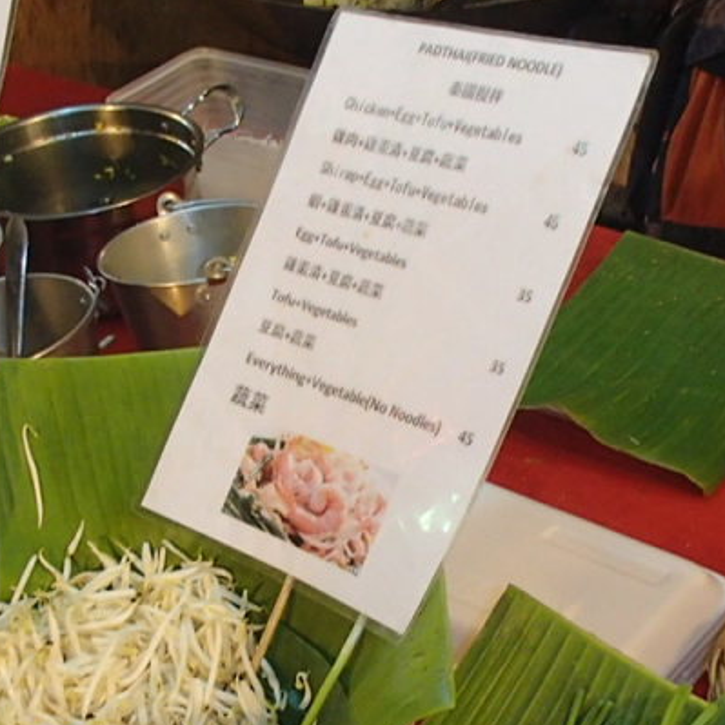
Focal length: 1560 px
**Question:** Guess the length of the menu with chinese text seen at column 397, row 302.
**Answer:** 291mm

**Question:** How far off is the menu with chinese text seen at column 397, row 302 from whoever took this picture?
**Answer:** 773mm

